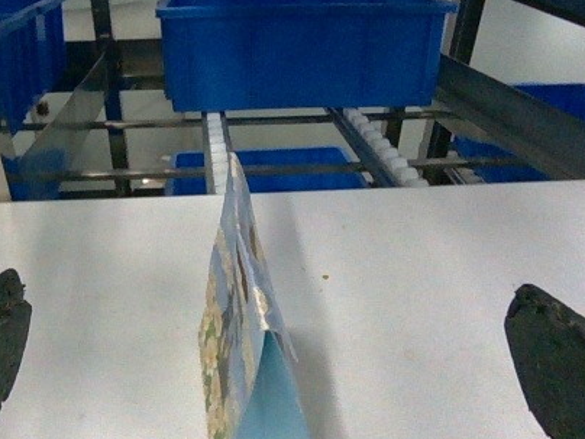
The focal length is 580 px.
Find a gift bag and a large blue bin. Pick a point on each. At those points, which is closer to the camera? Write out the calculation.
Gift bag: pixel (255, 422), depth ≈ 26.4 cm
Large blue bin: pixel (345, 47), depth ≈ 93.4 cm
Depths: 26.4 < 93.4
Closer: gift bag
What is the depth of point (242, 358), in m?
0.274
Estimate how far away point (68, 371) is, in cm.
39.1
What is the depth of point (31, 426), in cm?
35.9
